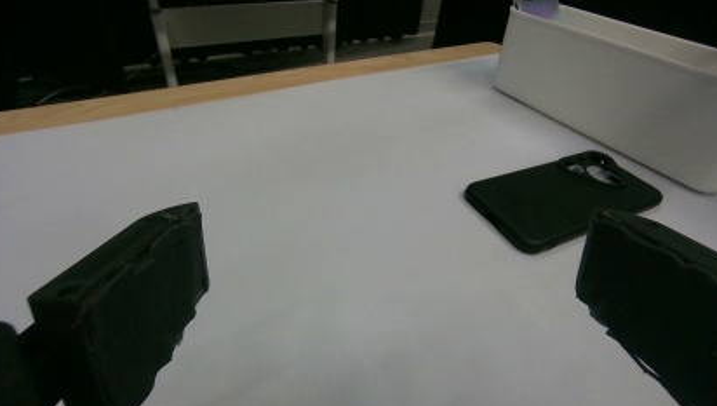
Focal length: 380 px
The case @ <562, 199> and the surface at <515, 230> are 7 centimeters apart.
In camera coordinates, the case @ <562, 199> has a depth of 30 centimeters.
The estimated depth of the surface at <677, 124> from the camera is 33 centimeters.
